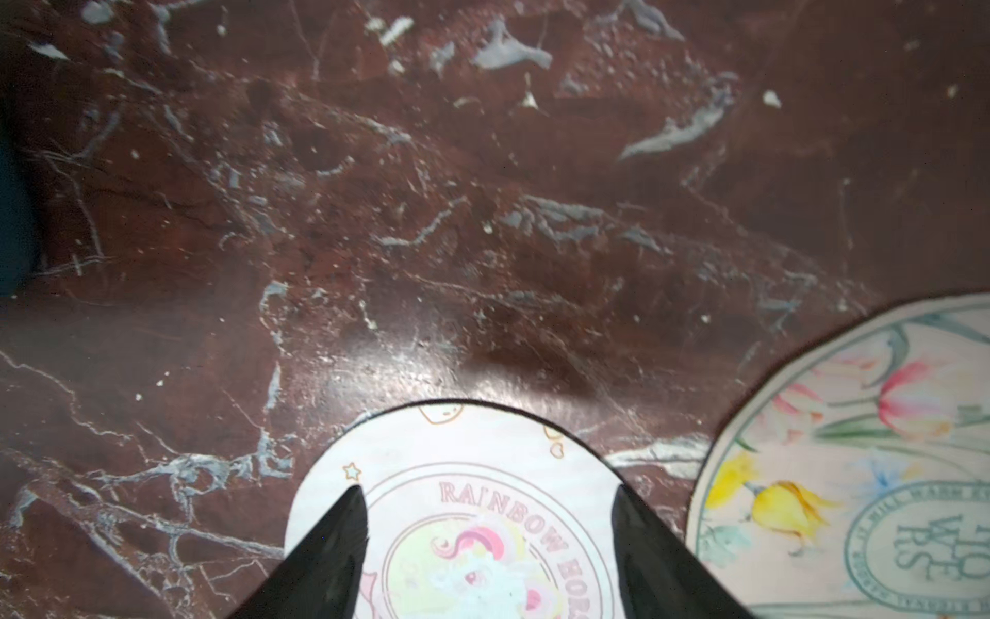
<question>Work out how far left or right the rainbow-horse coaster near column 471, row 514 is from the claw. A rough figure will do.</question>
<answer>left by 7 millimetres</answer>
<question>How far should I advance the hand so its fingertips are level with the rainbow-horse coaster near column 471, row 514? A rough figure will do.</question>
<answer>35 millimetres</answer>
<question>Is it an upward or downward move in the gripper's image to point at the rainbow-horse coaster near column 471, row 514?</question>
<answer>down</answer>
